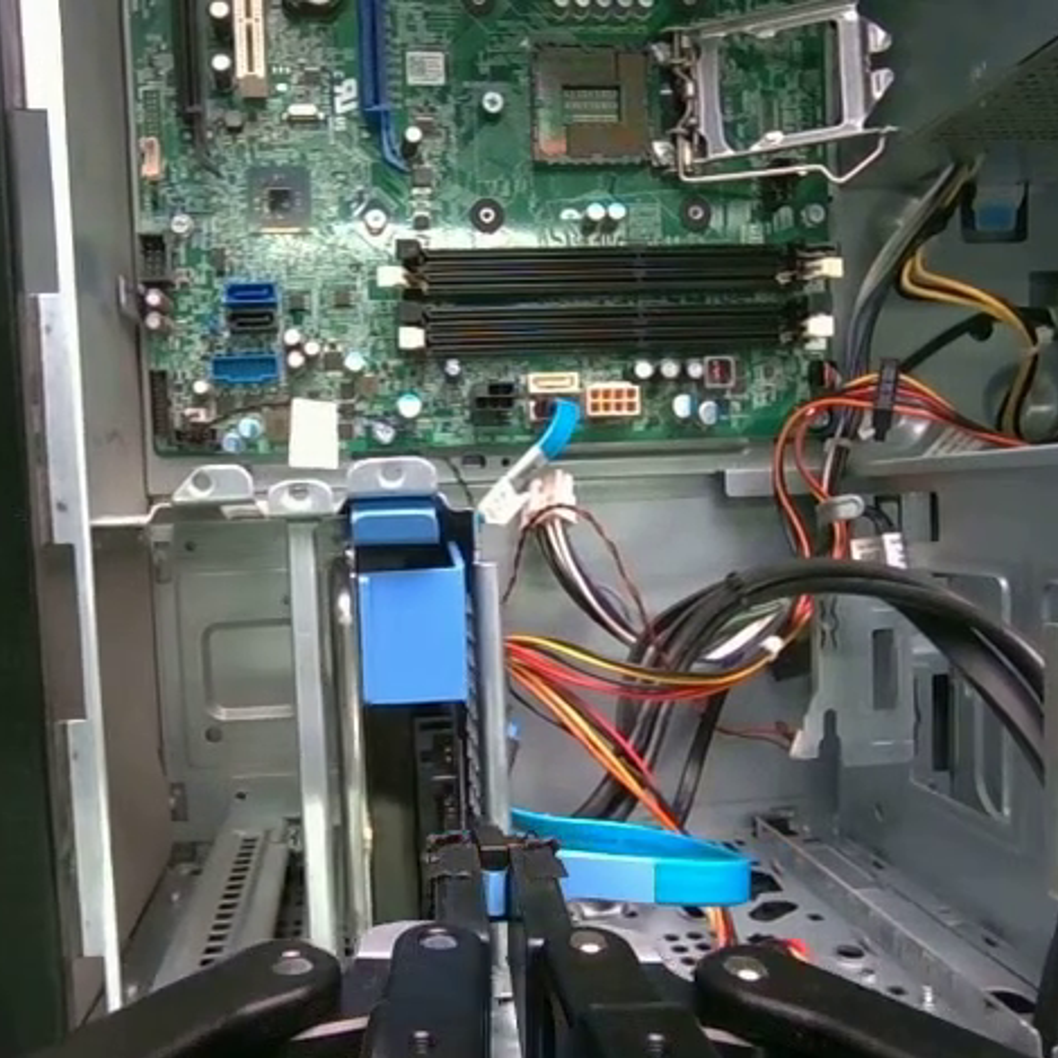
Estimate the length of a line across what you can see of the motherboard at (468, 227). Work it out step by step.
Real size ≈ 24.8 cm
Edge pixels: (138, 227), (829, 227)
Size in the image = 829 - 138 = 691 px
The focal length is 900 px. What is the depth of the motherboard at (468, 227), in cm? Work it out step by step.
Depth = focal length · real size / size in the image = 900 · 24.8 / 691 = 32.3 cm
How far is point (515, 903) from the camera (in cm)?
13.9
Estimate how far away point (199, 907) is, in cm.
25.9
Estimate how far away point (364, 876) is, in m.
0.185
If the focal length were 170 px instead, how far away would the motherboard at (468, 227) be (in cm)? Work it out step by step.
Depth = focal length · real size / size in the image = 170 · 24.8 / 691 = 6.1 cm
